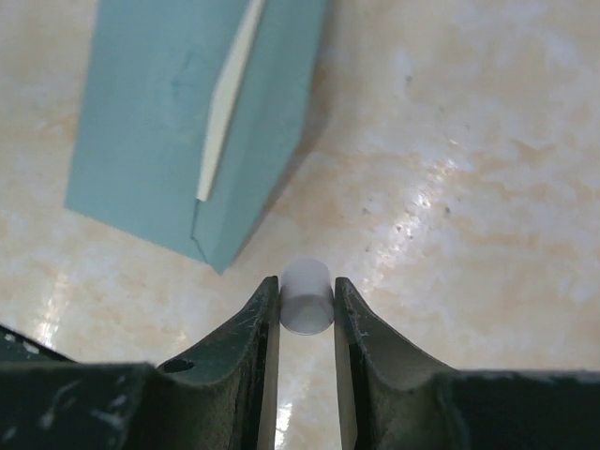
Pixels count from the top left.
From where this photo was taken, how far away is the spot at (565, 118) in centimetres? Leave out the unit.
22.9

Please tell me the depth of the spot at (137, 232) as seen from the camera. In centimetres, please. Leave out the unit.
28.9

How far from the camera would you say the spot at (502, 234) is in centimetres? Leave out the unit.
25.3

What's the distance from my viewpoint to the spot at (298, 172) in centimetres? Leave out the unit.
26.1

